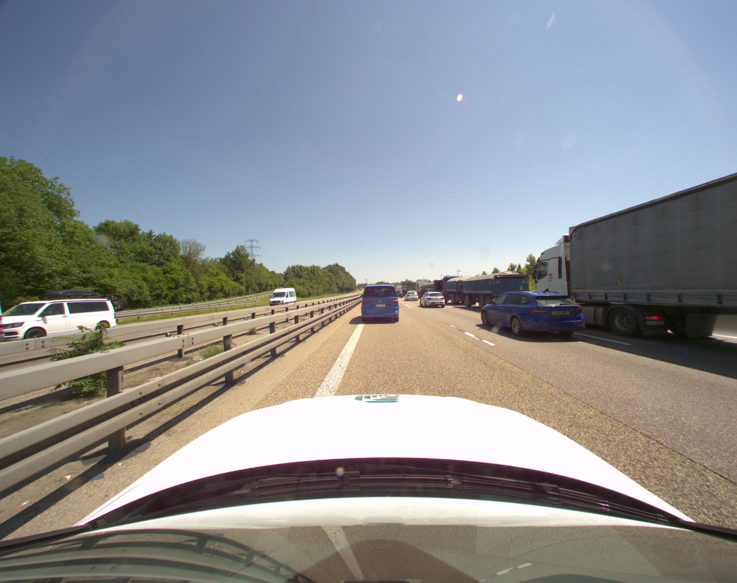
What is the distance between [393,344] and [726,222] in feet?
26.4

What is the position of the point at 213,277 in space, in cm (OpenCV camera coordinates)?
(-4133, -304, 7094)

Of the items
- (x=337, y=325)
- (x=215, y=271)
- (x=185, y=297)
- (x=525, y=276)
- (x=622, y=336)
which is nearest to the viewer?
(x=622, y=336)

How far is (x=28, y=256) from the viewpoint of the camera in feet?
83.0

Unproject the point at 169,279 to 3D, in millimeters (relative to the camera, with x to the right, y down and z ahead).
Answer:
(-37520, -1819, 50691)

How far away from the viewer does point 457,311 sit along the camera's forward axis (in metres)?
19.7

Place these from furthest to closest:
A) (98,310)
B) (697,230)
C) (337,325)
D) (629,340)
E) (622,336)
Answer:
(98,310) > (337,325) > (622,336) > (629,340) > (697,230)

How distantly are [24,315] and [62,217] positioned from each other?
3853 centimetres

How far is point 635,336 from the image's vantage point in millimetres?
8571

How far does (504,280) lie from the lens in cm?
1914

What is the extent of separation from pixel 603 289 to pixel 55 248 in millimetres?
45353

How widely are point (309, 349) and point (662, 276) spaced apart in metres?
9.76

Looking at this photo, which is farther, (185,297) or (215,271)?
(215,271)

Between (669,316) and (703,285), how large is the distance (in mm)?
2084

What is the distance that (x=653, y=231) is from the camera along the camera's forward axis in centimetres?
773

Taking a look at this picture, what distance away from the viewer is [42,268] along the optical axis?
93.1 ft

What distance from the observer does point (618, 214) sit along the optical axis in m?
8.78

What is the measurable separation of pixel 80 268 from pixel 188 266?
28938 millimetres

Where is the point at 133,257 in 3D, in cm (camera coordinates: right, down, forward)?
(-4124, -550, 4727)

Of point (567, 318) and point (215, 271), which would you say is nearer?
point (567, 318)

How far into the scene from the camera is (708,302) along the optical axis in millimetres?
6444

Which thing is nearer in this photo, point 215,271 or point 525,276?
point 525,276

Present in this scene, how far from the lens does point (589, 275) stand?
10.0 meters
